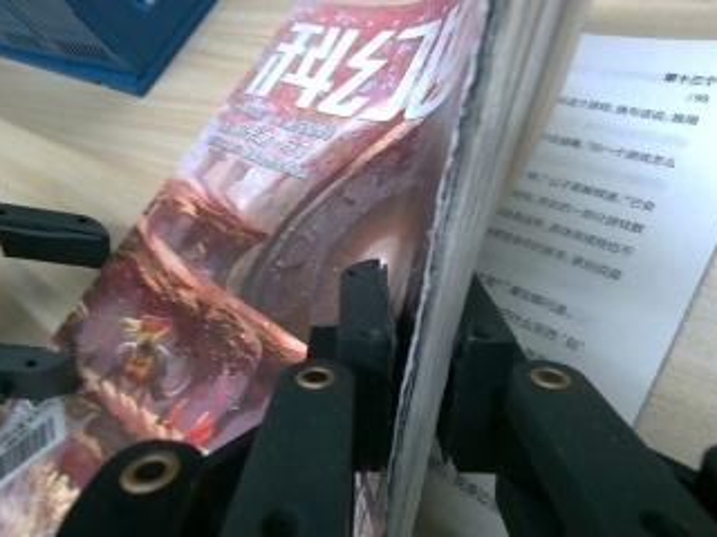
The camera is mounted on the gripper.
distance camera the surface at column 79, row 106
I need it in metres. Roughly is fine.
Around 0.28 metres.
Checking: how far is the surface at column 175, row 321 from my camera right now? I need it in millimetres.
I'd estimate 173 millimetres.
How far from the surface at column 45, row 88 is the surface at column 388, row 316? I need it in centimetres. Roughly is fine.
Roughly 33 centimetres.
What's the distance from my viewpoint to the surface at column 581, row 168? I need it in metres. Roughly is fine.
It's about 0.14 metres away.
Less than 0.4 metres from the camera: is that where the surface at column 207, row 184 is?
yes
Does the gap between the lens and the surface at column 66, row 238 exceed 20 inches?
no
